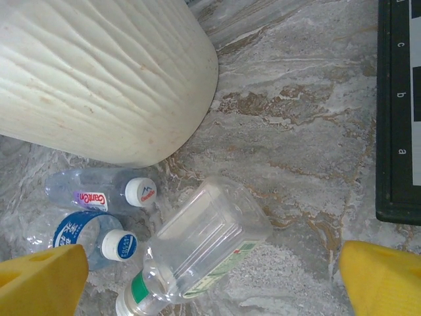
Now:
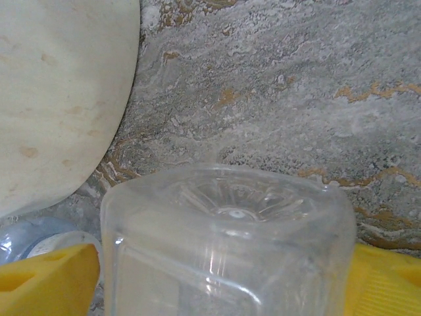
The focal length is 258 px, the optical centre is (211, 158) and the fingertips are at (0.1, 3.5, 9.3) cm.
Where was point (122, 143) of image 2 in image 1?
[182, 151]
